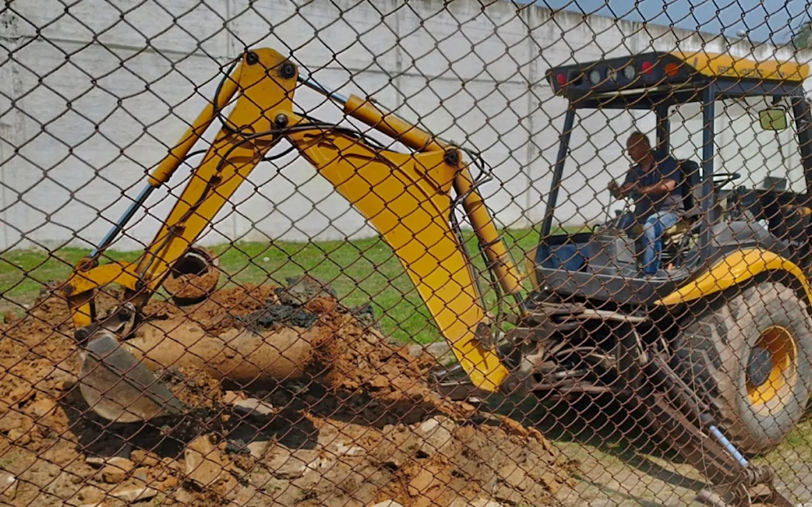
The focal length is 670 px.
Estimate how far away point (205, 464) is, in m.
3.230
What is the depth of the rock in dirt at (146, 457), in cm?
333.6
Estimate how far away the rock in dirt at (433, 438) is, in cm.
361.5
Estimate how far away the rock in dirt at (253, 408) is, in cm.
376.6
